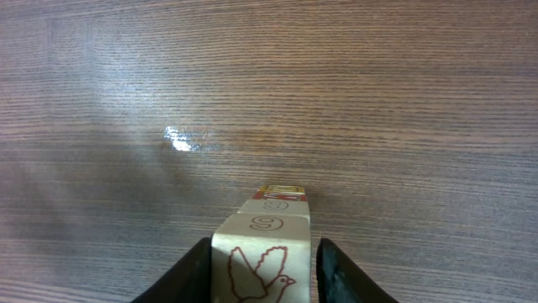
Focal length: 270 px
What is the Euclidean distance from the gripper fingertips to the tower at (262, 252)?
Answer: I estimate 1.5 centimeters.
